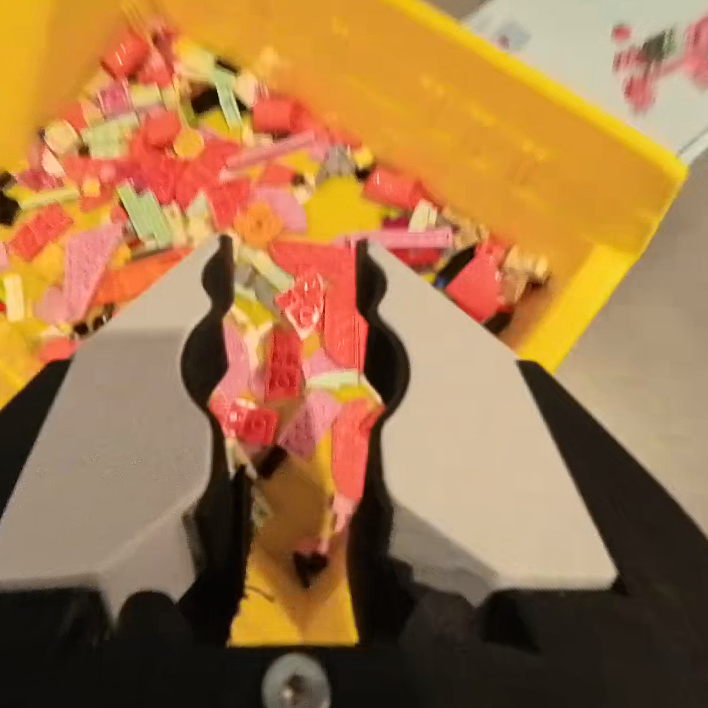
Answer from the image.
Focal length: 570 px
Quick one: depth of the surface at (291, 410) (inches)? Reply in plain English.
10.6 in, roughly.
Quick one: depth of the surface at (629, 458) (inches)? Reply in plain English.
3.3 in, roughly.
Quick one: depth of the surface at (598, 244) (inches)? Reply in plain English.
9.3 in, roughly.
